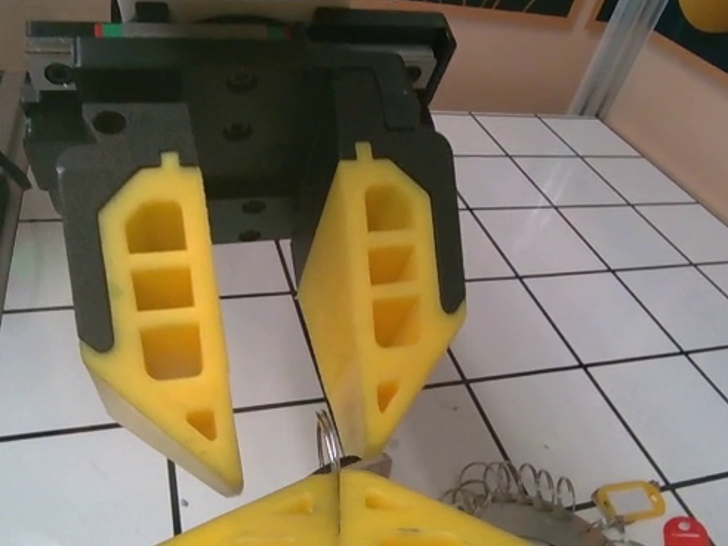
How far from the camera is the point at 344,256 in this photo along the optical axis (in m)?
0.12

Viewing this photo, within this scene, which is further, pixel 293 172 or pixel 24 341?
pixel 24 341

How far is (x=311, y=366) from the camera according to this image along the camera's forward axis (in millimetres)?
388

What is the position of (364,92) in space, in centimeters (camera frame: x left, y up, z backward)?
(0.0, 3.9, -12.9)

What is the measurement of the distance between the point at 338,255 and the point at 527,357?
34.2 centimetres

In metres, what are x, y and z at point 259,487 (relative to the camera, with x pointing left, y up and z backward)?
(0.058, -0.118, -0.315)

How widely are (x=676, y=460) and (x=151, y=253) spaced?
0.40m

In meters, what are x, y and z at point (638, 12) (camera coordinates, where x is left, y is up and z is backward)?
(-0.354, 0.336, -0.785)

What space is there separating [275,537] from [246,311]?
35.3 centimetres

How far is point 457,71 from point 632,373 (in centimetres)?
48.1

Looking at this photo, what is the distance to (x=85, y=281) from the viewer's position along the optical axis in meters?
0.10

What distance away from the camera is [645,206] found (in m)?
0.66

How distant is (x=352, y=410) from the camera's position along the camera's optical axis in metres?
0.12

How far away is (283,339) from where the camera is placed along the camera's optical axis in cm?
40.1

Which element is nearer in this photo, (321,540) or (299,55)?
(321,540)

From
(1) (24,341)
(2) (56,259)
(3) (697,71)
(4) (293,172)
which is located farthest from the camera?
(3) (697,71)

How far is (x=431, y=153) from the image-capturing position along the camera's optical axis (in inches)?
5.12

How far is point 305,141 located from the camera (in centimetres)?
14.3

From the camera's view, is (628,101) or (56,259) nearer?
(56,259)

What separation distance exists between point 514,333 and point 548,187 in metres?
0.25

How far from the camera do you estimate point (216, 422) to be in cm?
10.5

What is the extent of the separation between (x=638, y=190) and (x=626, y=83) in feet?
0.76

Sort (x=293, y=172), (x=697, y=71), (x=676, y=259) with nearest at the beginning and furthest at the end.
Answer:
(x=293, y=172), (x=676, y=259), (x=697, y=71)
